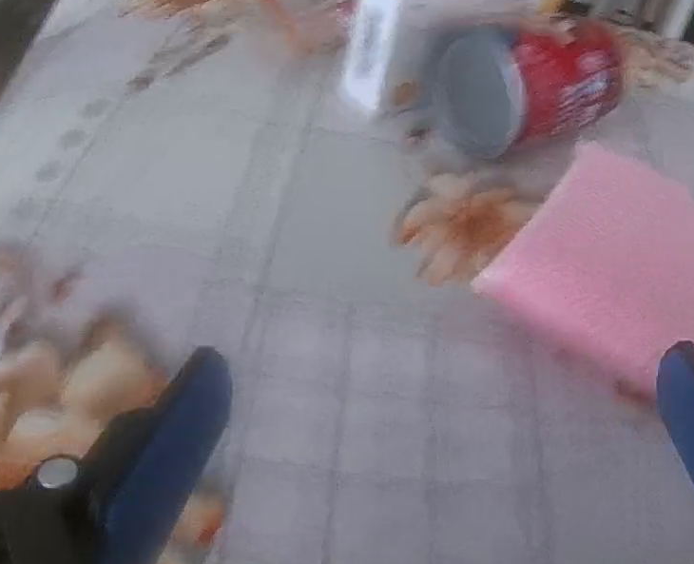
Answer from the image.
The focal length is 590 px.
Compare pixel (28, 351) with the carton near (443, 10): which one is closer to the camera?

pixel (28, 351)

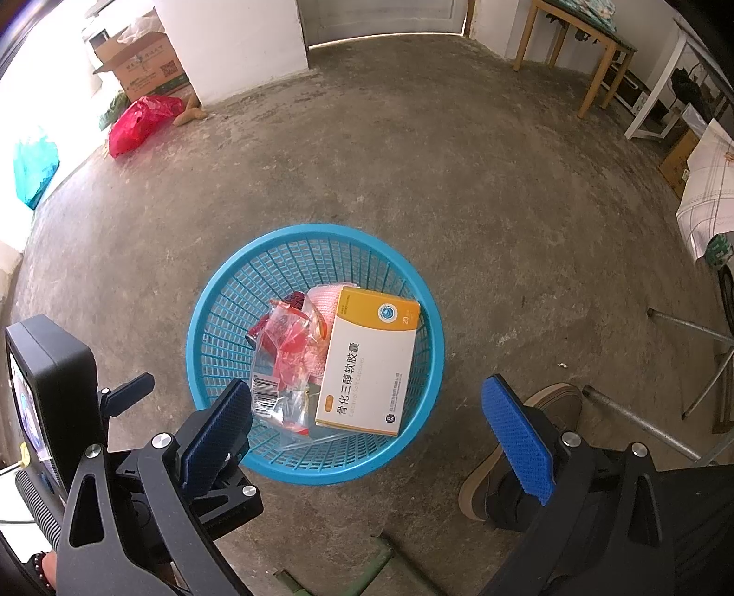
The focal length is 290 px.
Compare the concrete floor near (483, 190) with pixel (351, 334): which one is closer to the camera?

pixel (351, 334)

